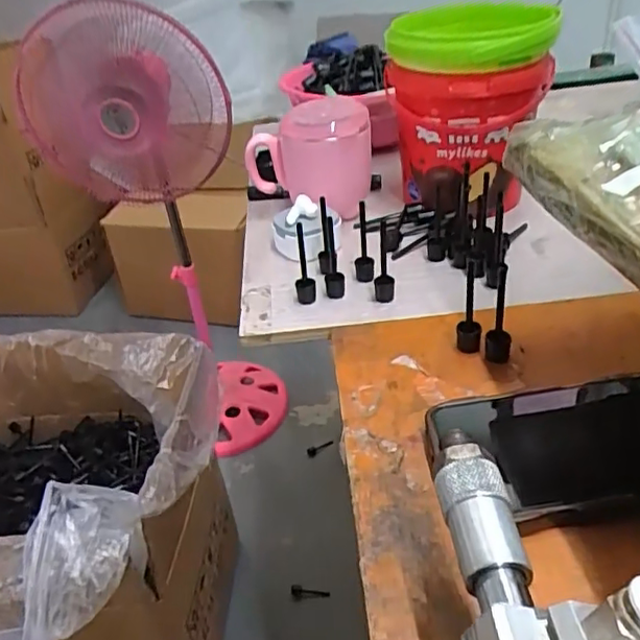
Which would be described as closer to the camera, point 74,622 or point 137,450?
point 74,622

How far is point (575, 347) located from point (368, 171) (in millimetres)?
279

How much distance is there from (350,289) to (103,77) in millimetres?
729

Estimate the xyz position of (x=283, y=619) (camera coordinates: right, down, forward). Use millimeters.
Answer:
(-60, 488, 1006)

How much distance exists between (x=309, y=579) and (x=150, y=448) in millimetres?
367

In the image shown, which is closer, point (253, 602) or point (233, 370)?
point (253, 602)

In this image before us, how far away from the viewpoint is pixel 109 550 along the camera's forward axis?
605 millimetres

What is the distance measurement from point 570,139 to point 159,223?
50.92 inches

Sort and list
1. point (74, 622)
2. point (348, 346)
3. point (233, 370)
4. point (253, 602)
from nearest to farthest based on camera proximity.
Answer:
point (348, 346) < point (74, 622) < point (253, 602) < point (233, 370)

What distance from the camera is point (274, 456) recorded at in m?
1.284

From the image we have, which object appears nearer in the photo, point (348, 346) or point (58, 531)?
point (348, 346)

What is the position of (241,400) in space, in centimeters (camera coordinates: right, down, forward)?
(-17.5, 17.9, 136.5)

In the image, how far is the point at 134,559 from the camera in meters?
0.671

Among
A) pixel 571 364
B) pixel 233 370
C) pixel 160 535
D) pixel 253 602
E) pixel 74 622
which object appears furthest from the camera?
pixel 233 370

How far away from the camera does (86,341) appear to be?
2.942ft

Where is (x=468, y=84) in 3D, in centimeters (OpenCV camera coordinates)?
(11.1, -17.7, 45.9)

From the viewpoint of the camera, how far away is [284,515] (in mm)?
1188

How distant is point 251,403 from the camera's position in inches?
54.27

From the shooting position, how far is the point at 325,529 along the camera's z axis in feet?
3.809

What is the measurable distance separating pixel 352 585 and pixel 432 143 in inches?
31.79

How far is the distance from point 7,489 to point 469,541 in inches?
34.06

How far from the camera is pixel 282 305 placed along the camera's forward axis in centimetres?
46.1

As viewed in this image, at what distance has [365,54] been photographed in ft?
2.192
